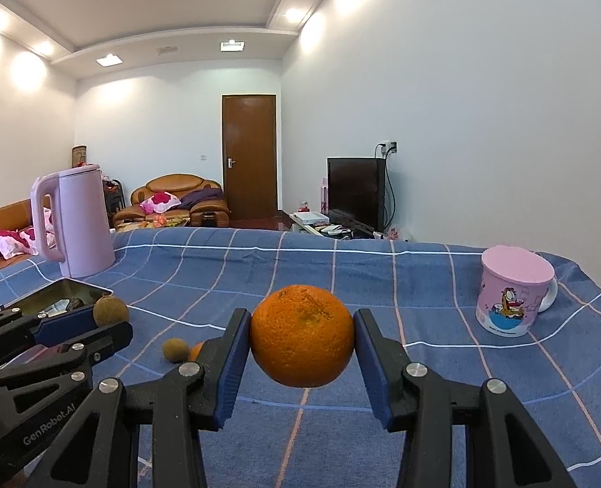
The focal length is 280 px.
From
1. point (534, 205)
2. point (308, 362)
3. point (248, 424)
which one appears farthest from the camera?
point (534, 205)

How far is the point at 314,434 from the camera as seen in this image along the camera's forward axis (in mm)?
166

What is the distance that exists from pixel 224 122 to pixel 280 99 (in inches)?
38.98

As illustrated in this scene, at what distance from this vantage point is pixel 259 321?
10.9 centimetres

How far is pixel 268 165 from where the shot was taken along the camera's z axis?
14.406 feet

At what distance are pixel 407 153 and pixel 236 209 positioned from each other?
131.55 inches

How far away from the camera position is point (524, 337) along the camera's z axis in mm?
241

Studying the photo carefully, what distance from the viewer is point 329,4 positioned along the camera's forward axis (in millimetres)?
2016

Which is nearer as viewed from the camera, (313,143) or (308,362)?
(308,362)

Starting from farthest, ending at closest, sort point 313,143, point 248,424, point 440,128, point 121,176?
point 121,176, point 313,143, point 440,128, point 248,424

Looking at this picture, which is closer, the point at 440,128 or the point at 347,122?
the point at 440,128

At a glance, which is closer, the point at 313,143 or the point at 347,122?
the point at 347,122

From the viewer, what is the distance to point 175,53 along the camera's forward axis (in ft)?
10.410

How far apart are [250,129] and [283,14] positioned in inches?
77.57

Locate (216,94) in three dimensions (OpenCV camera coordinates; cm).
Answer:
(-131.3, -235.0, 381.3)

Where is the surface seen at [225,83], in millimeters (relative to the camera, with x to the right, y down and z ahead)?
(-1195, -2553, 3802)

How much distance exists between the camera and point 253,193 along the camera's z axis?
441.6cm

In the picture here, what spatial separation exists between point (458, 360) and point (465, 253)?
196mm

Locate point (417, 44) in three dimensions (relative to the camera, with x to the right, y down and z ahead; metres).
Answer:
(0.650, -1.106, 1.163)

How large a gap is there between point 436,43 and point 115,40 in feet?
12.484

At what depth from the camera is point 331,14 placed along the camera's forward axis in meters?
2.027

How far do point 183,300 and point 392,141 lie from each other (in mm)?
1601

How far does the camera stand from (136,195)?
11.171ft
